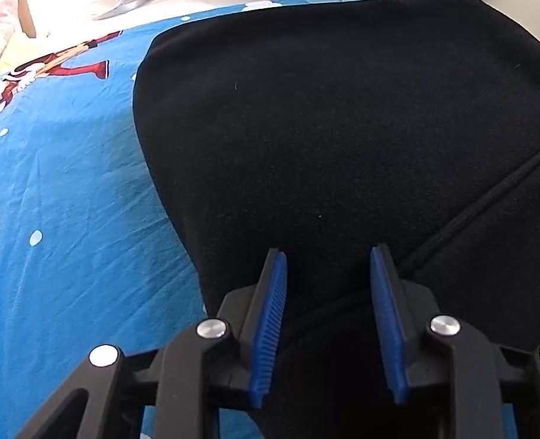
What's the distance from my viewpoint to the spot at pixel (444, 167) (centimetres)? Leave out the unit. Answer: 13.7
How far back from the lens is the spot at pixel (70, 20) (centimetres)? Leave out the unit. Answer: 61.4
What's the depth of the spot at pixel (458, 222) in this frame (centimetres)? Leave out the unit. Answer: 12.0
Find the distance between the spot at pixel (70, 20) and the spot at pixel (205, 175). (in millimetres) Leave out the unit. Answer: 730
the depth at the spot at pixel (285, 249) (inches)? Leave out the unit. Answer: 5.0
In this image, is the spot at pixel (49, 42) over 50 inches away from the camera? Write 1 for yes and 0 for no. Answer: 0
